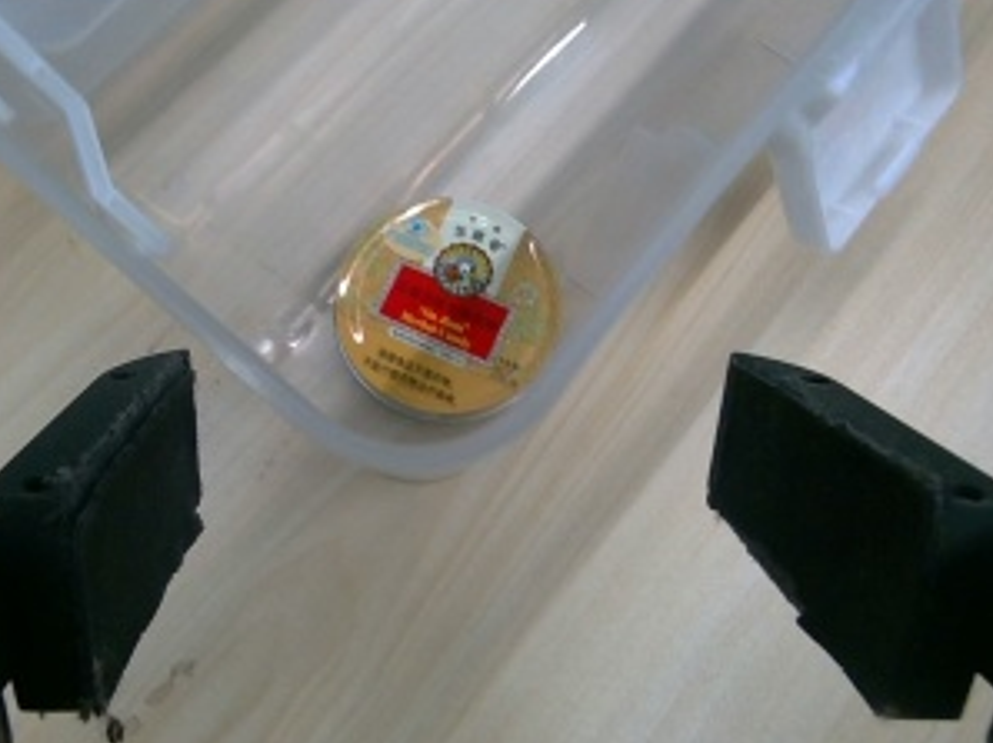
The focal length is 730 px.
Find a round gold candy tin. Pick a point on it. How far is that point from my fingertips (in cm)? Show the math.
Where the fingertips would meet: at (455, 398), depth ≈ 11.4 cm
Round gold candy tin: at (448, 288), depth ≈ 22.3 cm
Forward = object depth - fingertip depth = 22.3 - 11.4 = 10.9 cm
Right of the fingertips ≈ 0.7 cm
Down from the fingertips ≈ -2.7 cm
Distance = √(forward² + right² + down²) = √(10.9² + 0.7² + (-2.7)²) = 11.3 cm
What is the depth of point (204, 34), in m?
0.28
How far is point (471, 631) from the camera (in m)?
0.22
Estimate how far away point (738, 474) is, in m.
0.10
